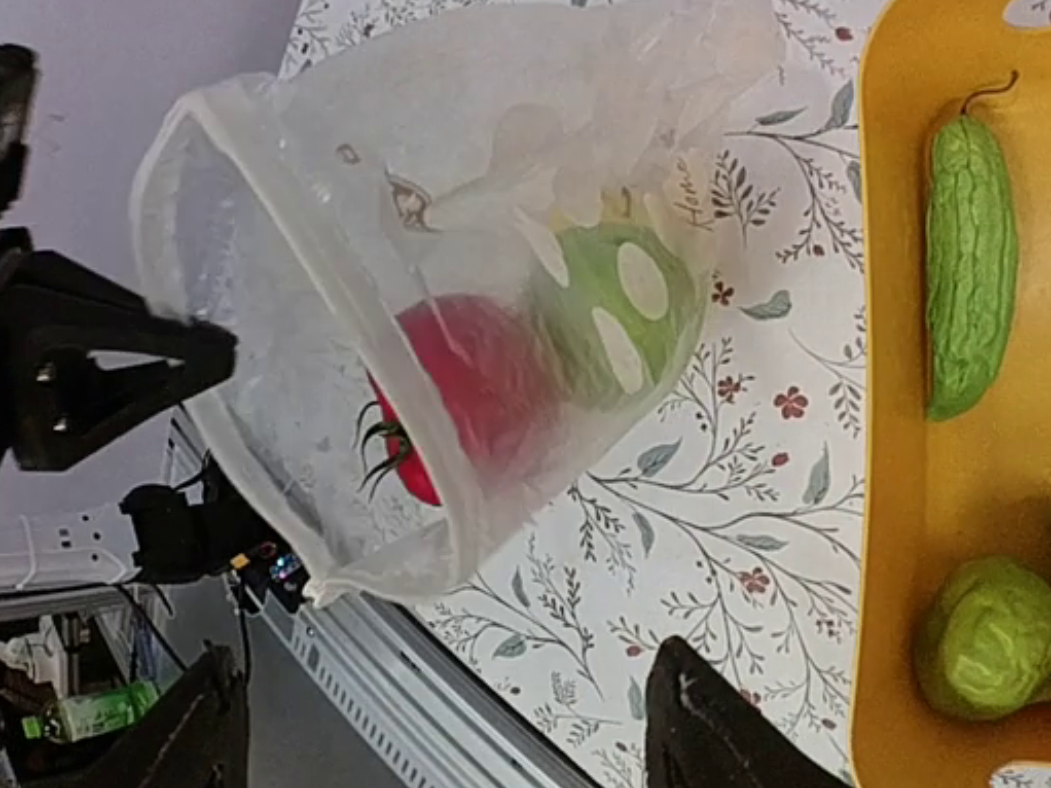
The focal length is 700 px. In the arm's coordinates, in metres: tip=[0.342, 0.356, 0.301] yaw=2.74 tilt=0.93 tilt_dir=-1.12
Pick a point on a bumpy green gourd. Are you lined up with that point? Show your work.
Bumpy green gourd: pixel (971, 262)
Going straight down, the gripper lands at: (858, 465)
Error right in the picture ≈ 0.065 m
Error up in the picture ≈ 0.084 m
Picture right, in the arm's axes = (cos(yaw), sin(yaw)) = (cos(2.74), sin(2.74)) = (-0.920, 0.391)
Picture up, in the arm's axes = (-sin(yaw), cos(yaw)) = (-0.391, -0.920)
Move = error right × picture right + error up × picture up = 0.065 × (-0.920, 0.391) + 0.084 × (-0.391, -0.920) = (-0.093, -0.052) m
Target = tip + move = (0.342, 0.356) + (-0.093, -0.052) = (0.249, 0.304) m
Length of the move = √((-0.093)² + (-0.052)²) = 0.107 m
Lined up (within 0.02 m)? 0.107 ≥ 0.02, so no
